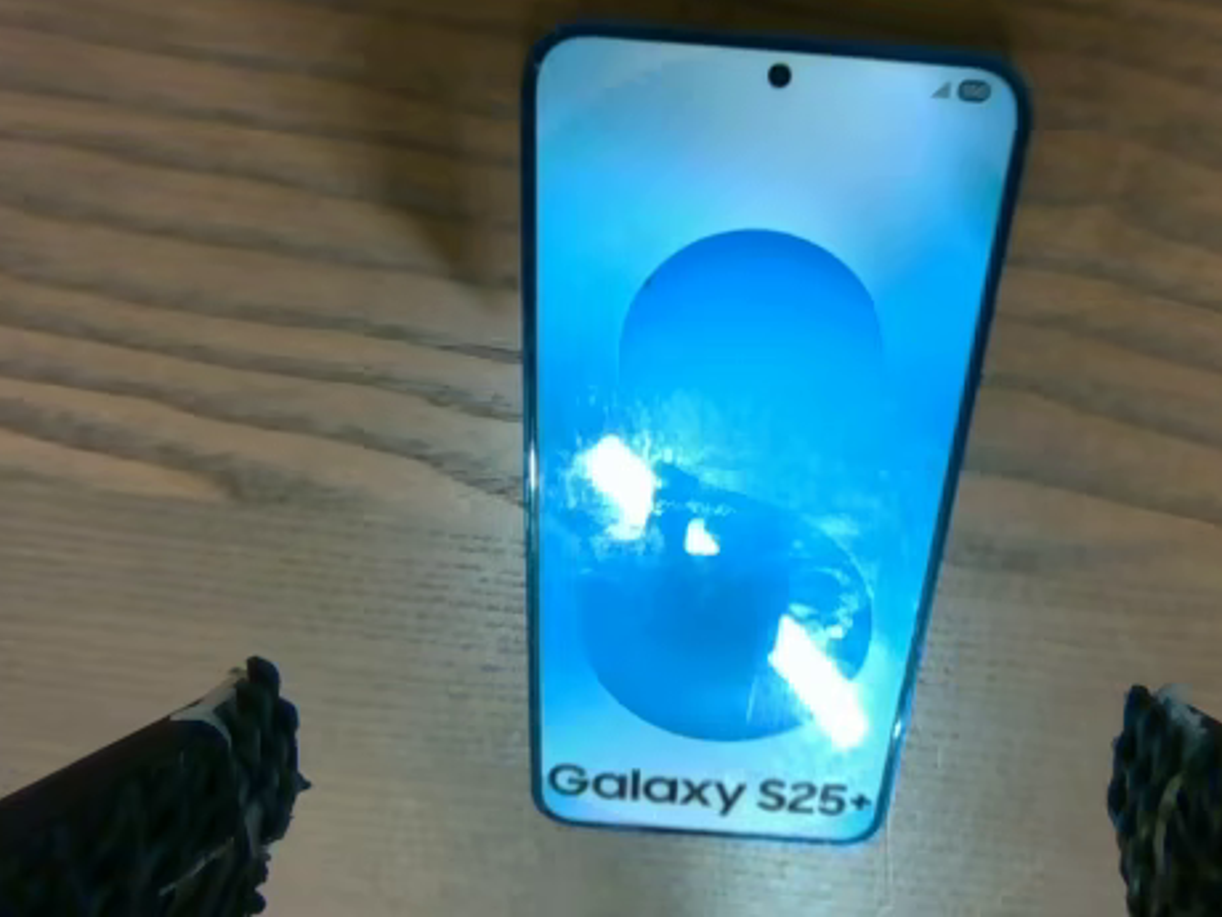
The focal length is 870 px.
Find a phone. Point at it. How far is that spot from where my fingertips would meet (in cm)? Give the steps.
Where the fingertips would meet: at (703, 745), depth: about 9.5 cm
Phone: at (771, 176), depth: about 13.0 cm
Ahead = object depth - fingertip depth = 13.0 - 9.5 = 3.5 cm
Right of the fingertips: about 1.0 cm
Down from the fingertips: about -7.3 cm
Distance = sqrt(ahead^2 + right^2 + down^2) = sqrt(3.5^2 + 1.0^2 + (-7.3)^2) = 8.2 cm
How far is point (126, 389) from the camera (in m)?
0.154
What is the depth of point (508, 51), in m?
0.132
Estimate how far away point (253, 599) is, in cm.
17.2
